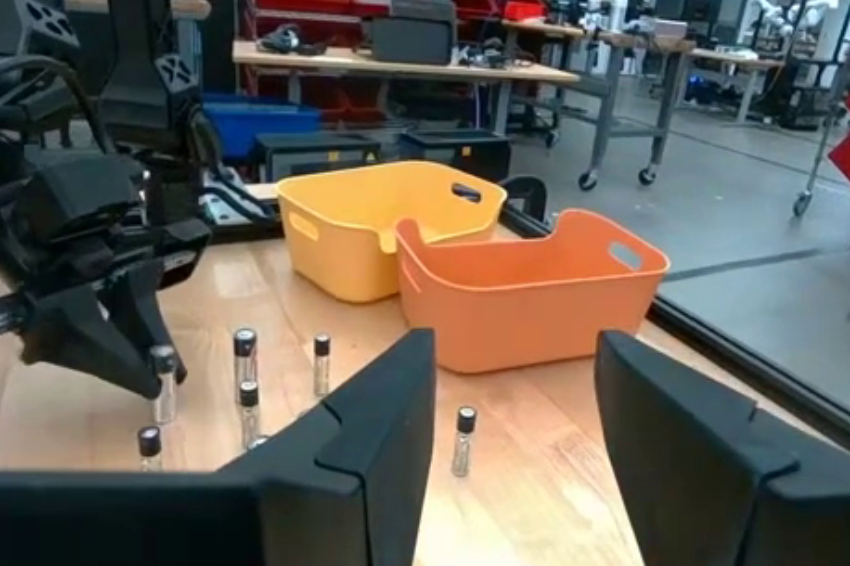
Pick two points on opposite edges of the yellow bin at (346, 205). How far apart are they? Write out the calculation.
True span ≈ 19.9 cm
Opposite edges: (289, 245), (498, 214)
Span in the image = √((498 - 289)² + (245 - 214)²) = 211 px
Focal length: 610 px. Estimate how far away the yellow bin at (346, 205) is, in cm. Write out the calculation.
Distance from the camera = focal length × true span / span in the image = 610 × 19.9 / 211 = 57.5 cm
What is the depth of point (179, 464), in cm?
33.6
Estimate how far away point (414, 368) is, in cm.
8.7
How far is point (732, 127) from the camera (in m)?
5.831
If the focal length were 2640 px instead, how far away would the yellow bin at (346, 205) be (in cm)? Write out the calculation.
Distance from the camera = focal length × true span / span in the image = 2640 × 19.9 / 211 = 249.0 cm
